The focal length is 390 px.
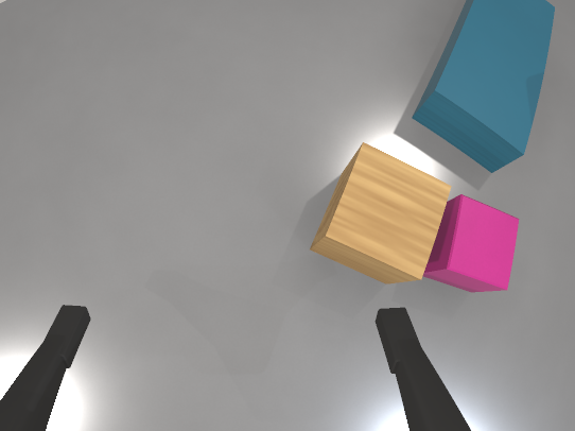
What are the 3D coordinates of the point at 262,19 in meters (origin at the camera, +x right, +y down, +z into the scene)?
(-0.012, -0.105, 0.190)

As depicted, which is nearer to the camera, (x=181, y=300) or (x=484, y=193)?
(x=181, y=300)

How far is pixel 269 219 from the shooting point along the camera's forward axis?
16.8 cm

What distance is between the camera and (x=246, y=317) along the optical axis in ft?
0.519

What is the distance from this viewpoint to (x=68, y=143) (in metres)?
0.167

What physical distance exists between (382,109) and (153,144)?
0.112 meters

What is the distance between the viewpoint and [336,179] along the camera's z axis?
6.86 inches

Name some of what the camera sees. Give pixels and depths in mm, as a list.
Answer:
- cube (382, 218): 133 mm
- block (490, 71): 163 mm

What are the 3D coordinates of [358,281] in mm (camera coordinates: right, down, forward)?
(31, 29, 165)

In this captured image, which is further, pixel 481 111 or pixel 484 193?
pixel 484 193

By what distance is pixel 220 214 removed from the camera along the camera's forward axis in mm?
166

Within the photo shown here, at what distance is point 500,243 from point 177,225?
5.38 inches

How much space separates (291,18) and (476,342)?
0.623ft

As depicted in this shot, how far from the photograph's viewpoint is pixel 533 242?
0.178 meters

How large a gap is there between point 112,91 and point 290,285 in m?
0.128

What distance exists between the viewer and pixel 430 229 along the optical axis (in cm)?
13.4

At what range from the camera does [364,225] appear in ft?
0.432
